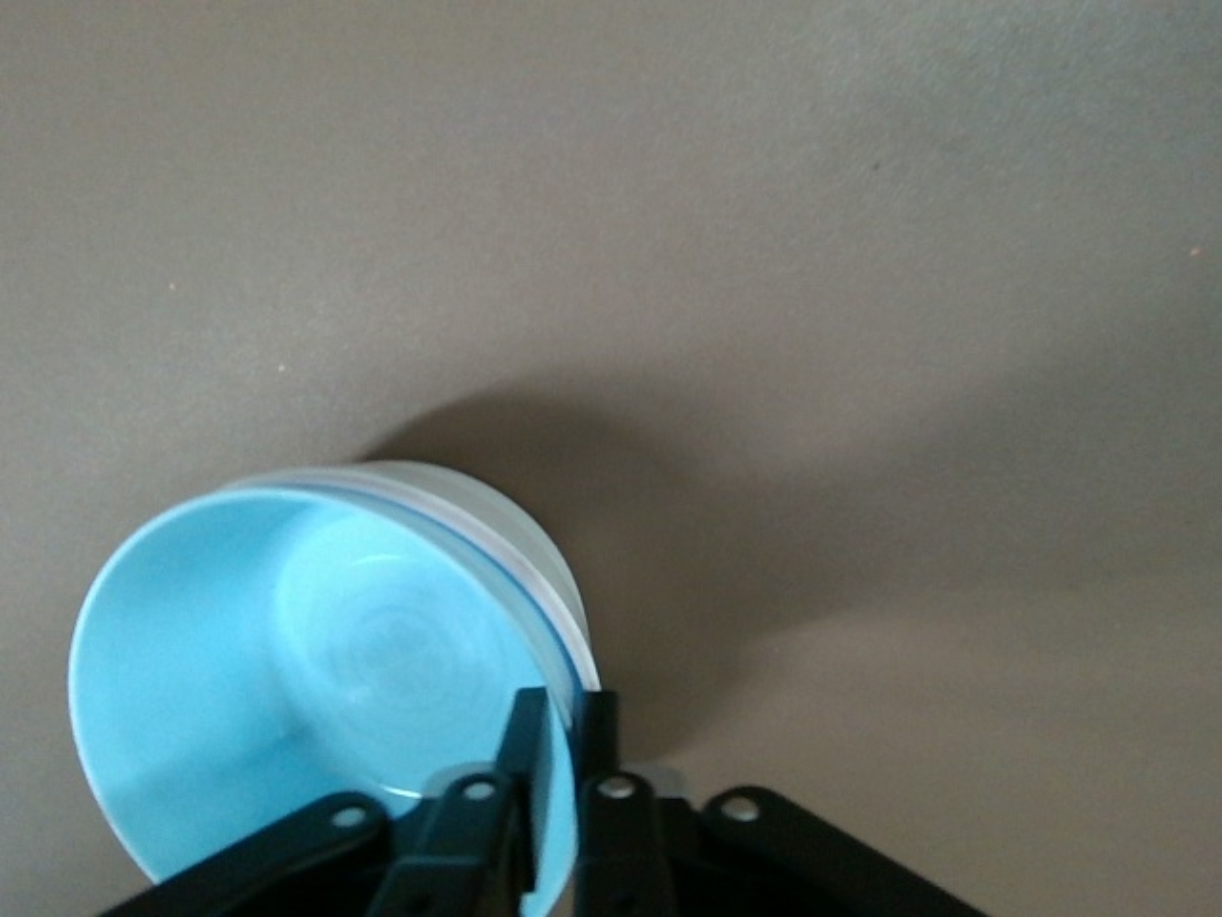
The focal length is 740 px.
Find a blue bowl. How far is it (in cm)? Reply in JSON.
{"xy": [287, 648], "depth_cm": 20.2}
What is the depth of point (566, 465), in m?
0.20
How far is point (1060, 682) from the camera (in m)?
0.20
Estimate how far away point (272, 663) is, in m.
0.20
